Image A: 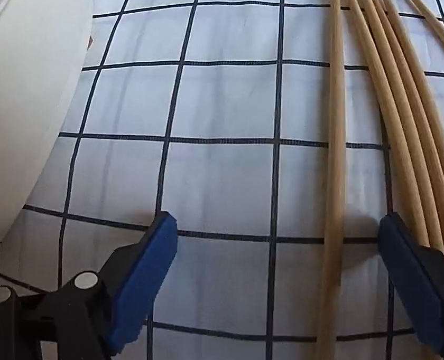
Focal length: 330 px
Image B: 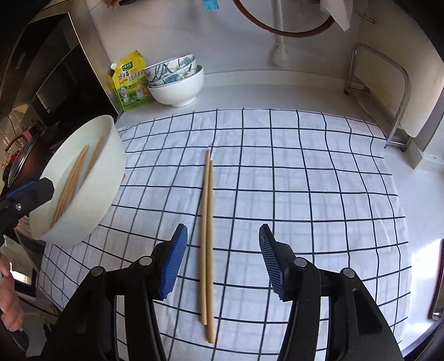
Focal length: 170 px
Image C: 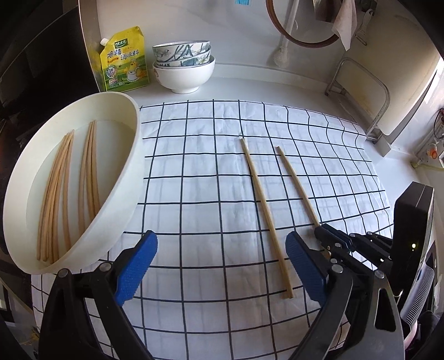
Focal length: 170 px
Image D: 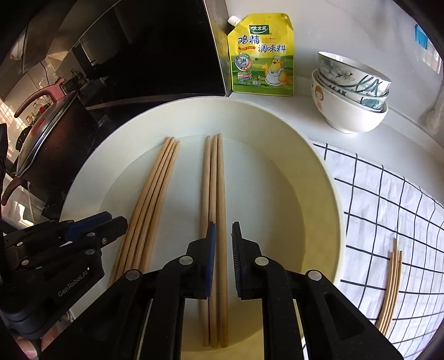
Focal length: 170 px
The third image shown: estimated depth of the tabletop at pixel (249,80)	15 inches
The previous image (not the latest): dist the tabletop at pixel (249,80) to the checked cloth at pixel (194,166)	13 inches
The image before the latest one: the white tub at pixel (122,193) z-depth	5 inches
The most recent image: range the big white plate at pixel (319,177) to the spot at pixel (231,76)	11 inches
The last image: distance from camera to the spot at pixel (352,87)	5 inches
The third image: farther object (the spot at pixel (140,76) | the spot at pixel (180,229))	the spot at pixel (140,76)
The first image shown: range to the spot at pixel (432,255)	3 inches
